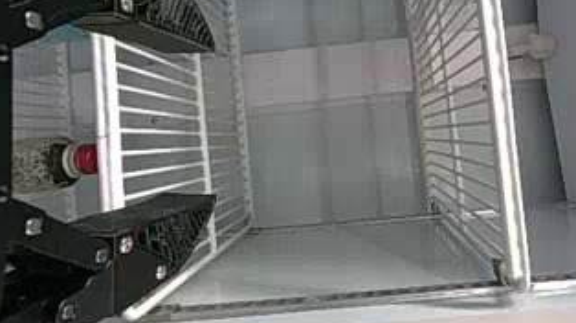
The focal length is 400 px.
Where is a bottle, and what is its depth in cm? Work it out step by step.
Pixel: (52, 160)
Edges: (54, 138), (54, 189)
Size in the image = 189 - 138 = 51 px
True size ≈ 6.2 cm
Distance = focal length * true size / size in the image = 400 * 6.2 / 51 = 48.6 cm
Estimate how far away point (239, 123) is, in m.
0.615
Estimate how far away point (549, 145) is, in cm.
61.2
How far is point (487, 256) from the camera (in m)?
0.359
